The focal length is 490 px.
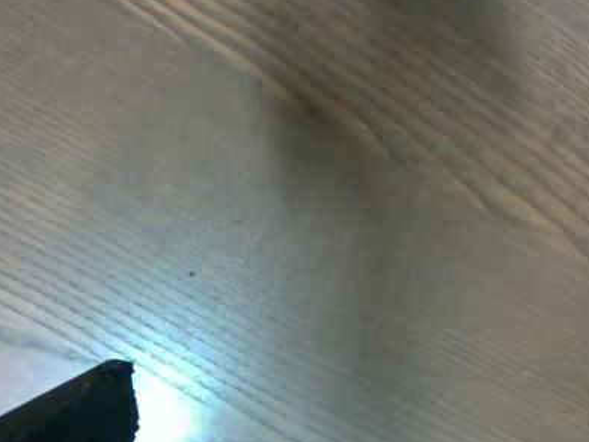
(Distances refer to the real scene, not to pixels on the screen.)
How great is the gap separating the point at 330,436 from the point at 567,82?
27.9 cm

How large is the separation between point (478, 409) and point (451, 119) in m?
0.19

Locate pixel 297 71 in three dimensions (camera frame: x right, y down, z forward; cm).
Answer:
(0.3, -9.1, 29.9)

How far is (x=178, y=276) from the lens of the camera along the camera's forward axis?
11.59 inches

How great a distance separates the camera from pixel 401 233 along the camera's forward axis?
0.30 m

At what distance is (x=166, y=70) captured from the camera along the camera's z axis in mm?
294

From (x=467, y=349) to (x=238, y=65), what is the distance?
0.23 meters

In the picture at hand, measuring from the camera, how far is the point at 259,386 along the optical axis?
29.7 cm

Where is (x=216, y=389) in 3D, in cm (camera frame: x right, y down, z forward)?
(-4.5, 9.9, 29.6)

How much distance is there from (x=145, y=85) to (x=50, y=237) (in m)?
0.10

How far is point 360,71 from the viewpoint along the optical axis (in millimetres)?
301

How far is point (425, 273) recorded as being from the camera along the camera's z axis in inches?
11.94

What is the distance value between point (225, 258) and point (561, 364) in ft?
0.76

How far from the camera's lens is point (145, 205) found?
0.29 meters

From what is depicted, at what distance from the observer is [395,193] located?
0.30 meters

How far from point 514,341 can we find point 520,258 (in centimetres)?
5.5

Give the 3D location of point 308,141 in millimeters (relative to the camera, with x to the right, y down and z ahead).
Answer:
(9, -49, 299)

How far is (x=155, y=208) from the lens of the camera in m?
0.29
